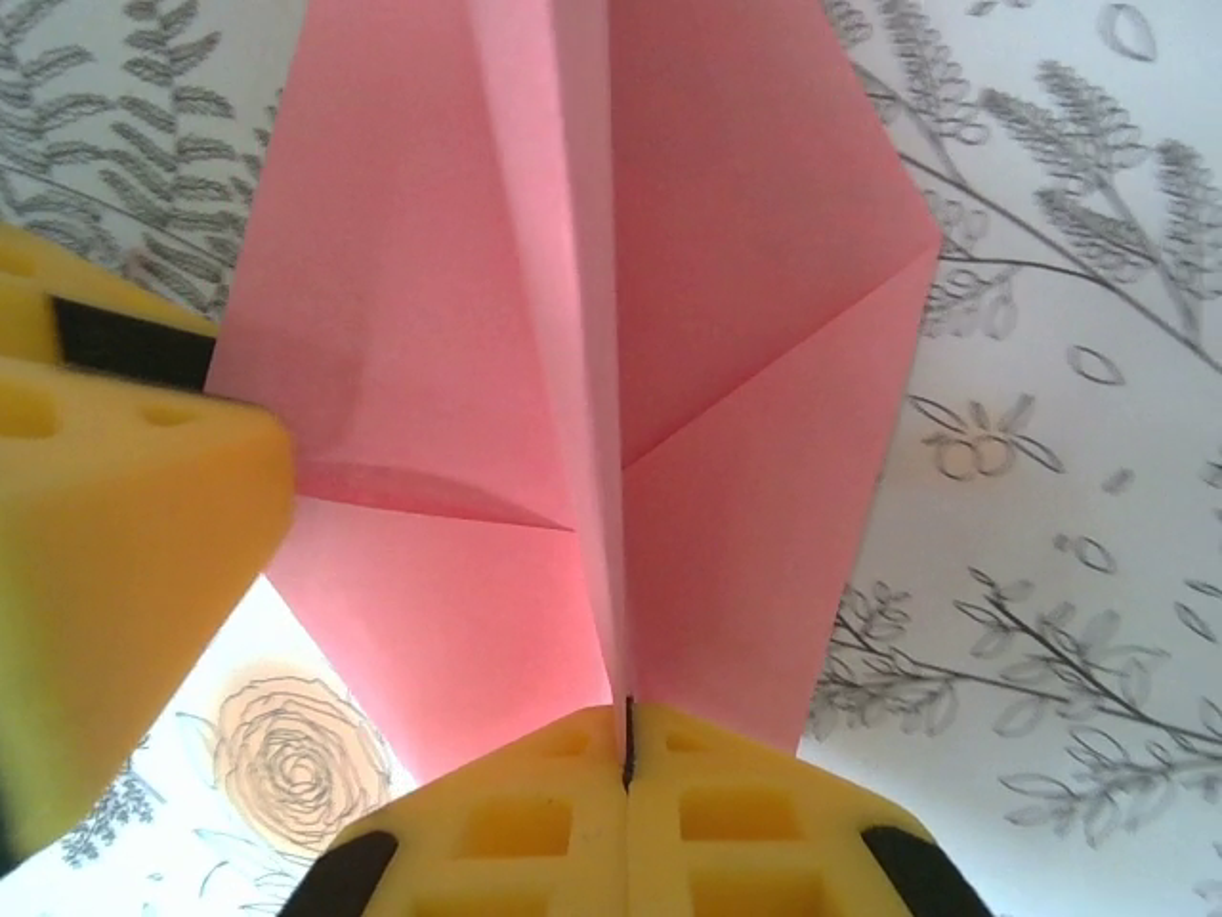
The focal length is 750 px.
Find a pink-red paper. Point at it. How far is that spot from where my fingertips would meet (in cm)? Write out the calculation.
Where the fingertips would meet: pixel (626, 742), depth ≈ 9.3 cm
Pink-red paper: pixel (587, 266), depth ≈ 9.0 cm
Forward = object depth − fingertip depth = 9.0 − 9.3 = -0.3 cm
Right of the fingertips ≈ -0.5 cm
Down from the fingertips ≈ -5.9 cm
Total distance = √(forward² + right² + down²) = √((-0.3)² + (-0.5)² + (-5.9)²) = 5.9 cm
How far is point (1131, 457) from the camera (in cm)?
9.0
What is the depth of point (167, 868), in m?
0.15
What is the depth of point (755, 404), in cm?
9.6
